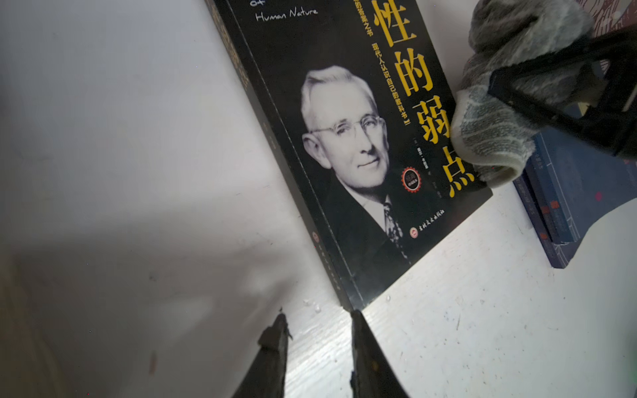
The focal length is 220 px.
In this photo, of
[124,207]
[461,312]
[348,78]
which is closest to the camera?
[124,207]

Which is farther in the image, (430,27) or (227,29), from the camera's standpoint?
(430,27)

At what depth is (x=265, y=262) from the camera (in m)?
0.12

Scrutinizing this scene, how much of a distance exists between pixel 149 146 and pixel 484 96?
210mm

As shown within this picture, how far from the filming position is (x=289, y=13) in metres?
0.13

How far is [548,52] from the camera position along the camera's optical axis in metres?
0.13

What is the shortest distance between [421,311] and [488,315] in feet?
0.24

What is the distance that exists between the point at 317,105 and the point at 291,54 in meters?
0.03

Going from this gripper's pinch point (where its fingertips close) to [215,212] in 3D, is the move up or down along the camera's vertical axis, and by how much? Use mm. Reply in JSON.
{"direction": "up", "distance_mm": 42}

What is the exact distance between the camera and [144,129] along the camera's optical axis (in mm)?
108

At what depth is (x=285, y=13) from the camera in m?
0.13

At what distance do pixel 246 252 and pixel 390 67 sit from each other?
153mm

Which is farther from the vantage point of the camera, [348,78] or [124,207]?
[348,78]

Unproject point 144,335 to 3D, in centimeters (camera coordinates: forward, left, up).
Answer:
(9.8, 7.6, -5.8)

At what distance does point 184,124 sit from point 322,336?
0.435ft

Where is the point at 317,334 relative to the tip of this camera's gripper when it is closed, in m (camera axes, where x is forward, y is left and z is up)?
(0.033, 0.000, -0.024)

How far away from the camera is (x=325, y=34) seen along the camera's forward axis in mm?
142

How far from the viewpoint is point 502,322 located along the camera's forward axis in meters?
0.19

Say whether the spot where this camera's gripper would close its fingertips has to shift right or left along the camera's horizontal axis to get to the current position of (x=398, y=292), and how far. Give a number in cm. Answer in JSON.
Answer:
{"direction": "right", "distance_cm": 5.6}

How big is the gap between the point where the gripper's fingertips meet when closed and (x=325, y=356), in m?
0.05

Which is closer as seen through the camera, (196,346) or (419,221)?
(196,346)

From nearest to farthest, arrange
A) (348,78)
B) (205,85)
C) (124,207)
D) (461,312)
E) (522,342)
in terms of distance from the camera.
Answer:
1. (124,207)
2. (205,85)
3. (348,78)
4. (461,312)
5. (522,342)

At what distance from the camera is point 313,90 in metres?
0.13

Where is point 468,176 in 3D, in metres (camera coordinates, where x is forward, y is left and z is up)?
(0.178, -0.121, 0.014)

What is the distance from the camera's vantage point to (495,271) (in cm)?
19.6

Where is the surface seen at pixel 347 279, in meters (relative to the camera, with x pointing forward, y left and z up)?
(0.125, -0.017, -0.044)
